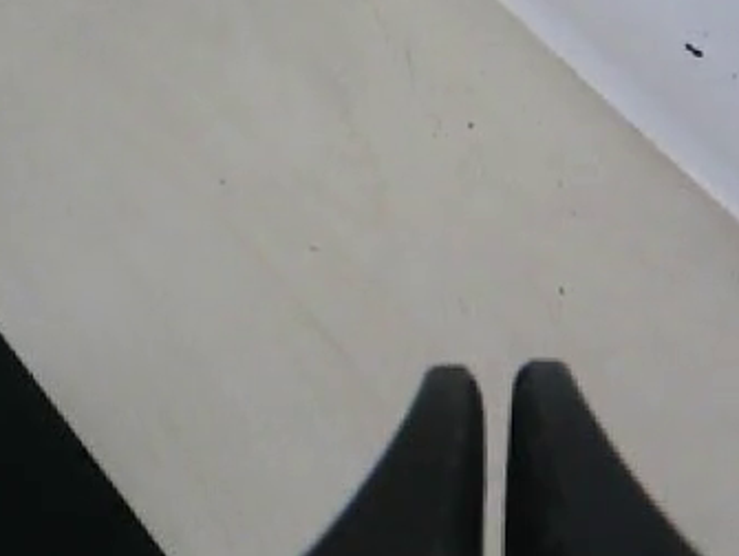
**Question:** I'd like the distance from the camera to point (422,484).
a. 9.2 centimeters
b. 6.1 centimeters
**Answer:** a.

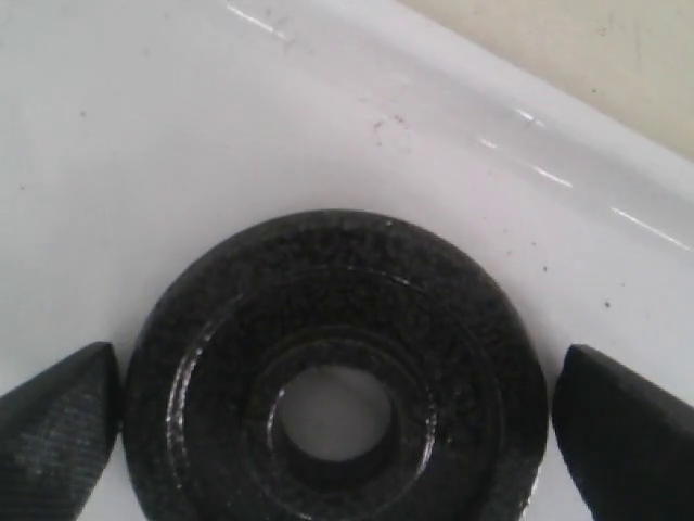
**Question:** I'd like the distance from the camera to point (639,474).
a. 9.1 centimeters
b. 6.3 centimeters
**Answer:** a.

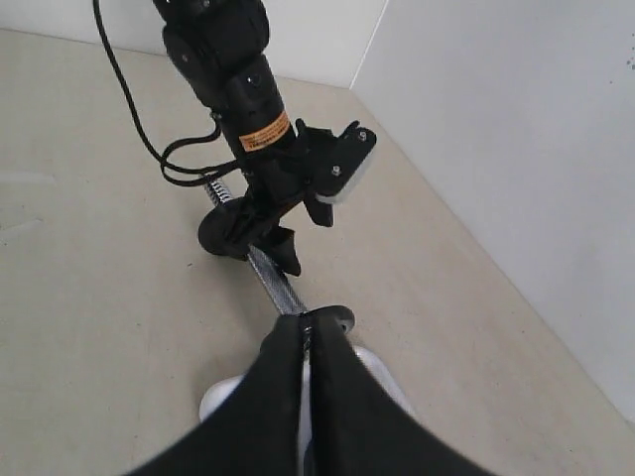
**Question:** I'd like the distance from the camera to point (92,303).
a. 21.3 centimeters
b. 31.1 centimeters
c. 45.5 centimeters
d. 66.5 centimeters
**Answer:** c.

